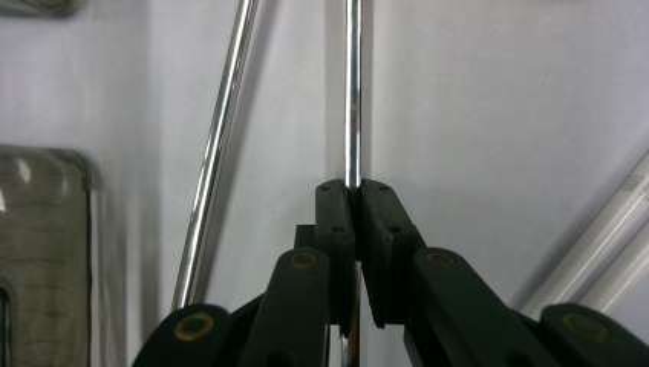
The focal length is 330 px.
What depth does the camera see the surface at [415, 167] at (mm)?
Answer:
It's about 109 mm away.
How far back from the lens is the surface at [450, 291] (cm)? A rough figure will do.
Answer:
It's 6 cm away.
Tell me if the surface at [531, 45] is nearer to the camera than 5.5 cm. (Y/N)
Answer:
N
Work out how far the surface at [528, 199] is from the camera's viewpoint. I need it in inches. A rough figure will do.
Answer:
Depth: 4 in.
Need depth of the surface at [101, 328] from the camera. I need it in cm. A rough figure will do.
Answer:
About 12 cm.
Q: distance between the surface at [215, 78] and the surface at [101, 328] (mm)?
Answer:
Close to 101 mm.
